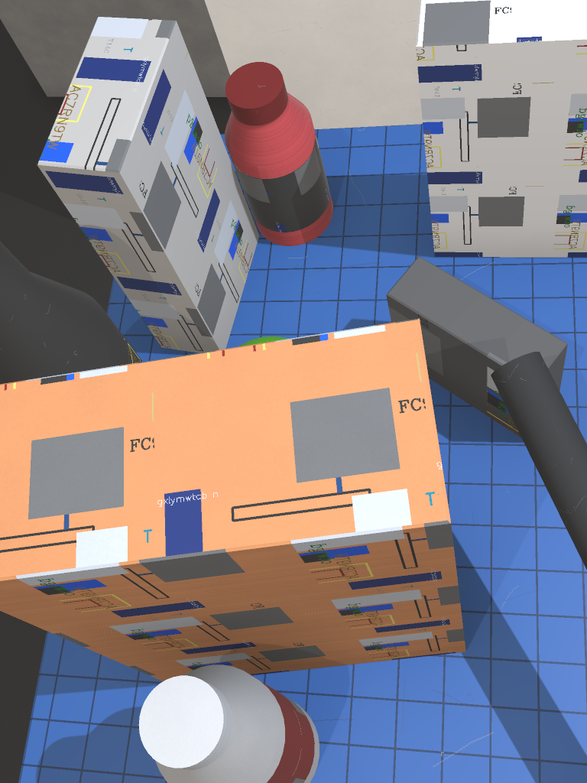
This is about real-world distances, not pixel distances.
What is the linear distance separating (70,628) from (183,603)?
0.165 ft

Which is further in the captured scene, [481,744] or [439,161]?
[439,161]

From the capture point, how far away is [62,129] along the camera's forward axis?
0.404 metres

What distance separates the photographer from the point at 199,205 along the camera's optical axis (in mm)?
477

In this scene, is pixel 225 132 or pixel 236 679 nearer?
pixel 236 679

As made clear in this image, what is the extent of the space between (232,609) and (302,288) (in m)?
0.261

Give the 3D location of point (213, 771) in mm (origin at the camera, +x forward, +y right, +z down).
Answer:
(337, -28, 135)

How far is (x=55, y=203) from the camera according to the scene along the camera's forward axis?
1.472 metres

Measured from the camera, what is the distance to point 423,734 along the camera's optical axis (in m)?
0.443

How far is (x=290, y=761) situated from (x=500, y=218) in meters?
0.292

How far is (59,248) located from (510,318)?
1.108 metres

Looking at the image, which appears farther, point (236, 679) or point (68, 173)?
point (68, 173)

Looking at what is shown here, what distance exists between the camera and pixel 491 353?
0.436 meters

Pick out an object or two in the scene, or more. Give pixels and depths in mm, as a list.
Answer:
- bottle (227, 730): 326 mm

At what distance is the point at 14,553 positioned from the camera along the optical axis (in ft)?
0.910

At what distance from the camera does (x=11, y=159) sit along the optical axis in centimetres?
152.7

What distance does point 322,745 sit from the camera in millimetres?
449

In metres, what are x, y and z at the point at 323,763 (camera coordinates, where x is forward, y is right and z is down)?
(0.445, 0.014, 0.175)
